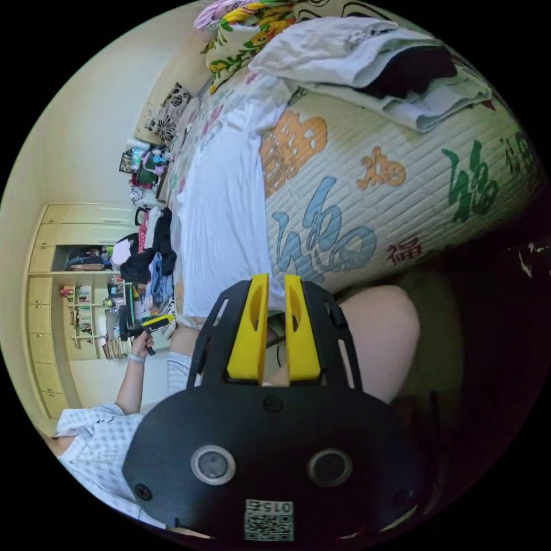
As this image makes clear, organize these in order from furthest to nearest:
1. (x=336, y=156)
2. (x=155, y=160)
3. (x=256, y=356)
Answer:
(x=155, y=160), (x=336, y=156), (x=256, y=356)

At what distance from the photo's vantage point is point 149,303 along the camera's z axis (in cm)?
60.7

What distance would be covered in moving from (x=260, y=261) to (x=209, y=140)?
1.676 ft

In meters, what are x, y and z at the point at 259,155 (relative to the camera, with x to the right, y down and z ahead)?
(-0.026, -0.215, 0.229)

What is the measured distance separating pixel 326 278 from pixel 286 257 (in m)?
0.057

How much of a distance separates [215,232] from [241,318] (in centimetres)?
30.0

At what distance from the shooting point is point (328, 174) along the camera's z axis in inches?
5.98

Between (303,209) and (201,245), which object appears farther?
(201,245)

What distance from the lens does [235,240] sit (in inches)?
11.02

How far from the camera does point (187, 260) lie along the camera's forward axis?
480mm

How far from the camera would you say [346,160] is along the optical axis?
136 mm

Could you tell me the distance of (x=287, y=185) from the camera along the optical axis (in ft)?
0.626

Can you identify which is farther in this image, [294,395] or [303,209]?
[303,209]

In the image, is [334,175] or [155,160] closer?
[334,175]

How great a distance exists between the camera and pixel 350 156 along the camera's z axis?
13.3 centimetres

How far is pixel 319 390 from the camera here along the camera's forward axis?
0.048m

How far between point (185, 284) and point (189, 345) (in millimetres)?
207

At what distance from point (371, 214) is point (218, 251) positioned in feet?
0.937

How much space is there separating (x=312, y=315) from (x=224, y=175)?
14.61 inches

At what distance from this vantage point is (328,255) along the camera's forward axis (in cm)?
17.0

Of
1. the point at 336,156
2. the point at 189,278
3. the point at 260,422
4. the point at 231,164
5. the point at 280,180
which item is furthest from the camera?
the point at 189,278

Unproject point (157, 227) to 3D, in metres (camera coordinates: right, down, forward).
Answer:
(-0.632, -0.286, 0.704)

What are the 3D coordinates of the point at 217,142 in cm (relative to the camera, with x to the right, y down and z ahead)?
(-17.1, -40.8, 35.4)
